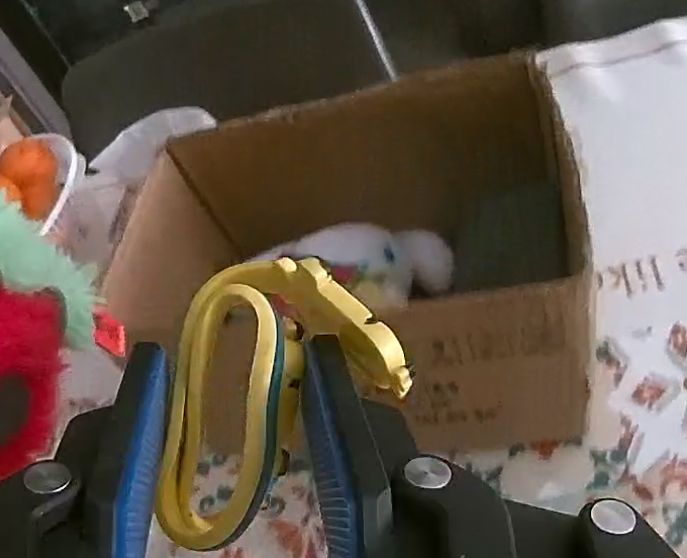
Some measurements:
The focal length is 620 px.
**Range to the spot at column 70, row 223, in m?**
0.554 m

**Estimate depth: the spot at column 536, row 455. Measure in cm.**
33.7 cm

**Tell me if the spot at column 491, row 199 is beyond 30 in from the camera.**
No

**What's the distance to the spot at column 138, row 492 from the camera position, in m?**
0.084 m

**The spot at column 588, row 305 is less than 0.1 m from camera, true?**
No

